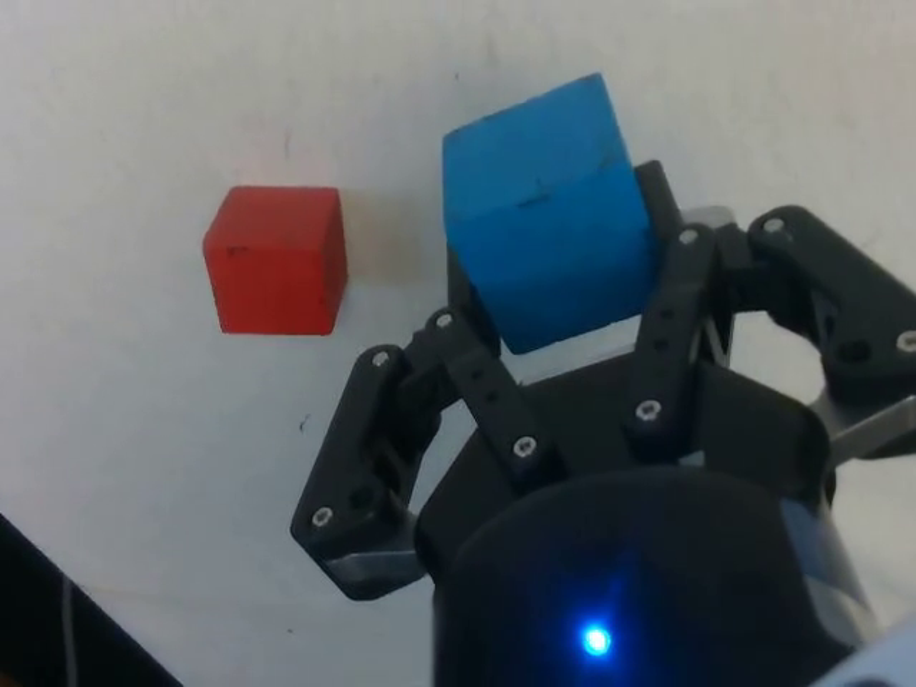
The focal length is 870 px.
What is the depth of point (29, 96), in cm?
38.0
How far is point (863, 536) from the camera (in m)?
0.529
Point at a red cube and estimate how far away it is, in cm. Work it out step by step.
Location: (275, 254)
Edges: (275, 188), (275, 334)
Span in pixels = 334 − 188 = 146 px
Real span ≈ 6.6 cm
Distance = focal length × real span / span in pixels = 870 × 6.6 / 146 = 39.3 cm
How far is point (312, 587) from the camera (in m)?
0.601
